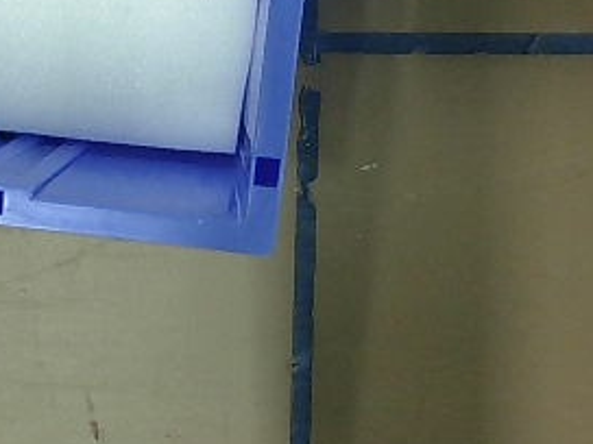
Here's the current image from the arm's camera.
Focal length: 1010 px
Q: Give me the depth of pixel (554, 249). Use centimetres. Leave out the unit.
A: 50.1
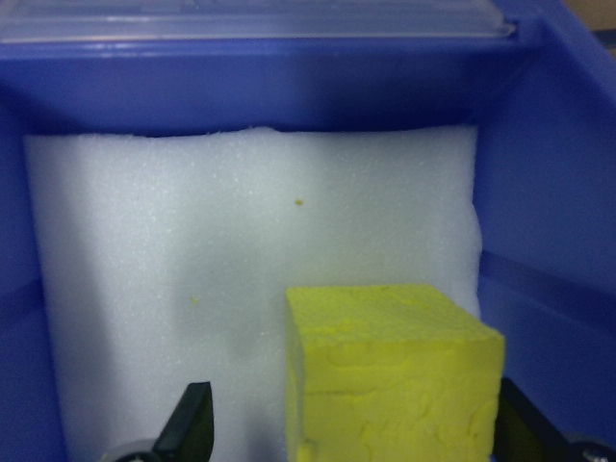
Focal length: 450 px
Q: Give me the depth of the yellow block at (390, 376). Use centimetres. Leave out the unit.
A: 12.1
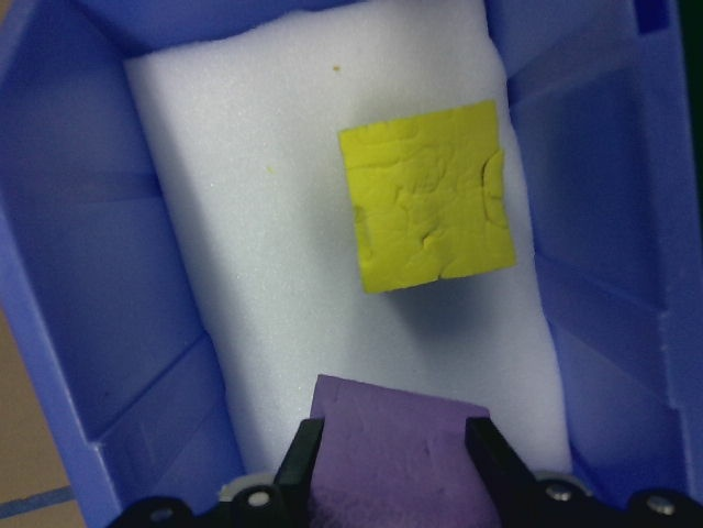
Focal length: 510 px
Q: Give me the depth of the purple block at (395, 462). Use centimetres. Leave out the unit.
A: 14.2
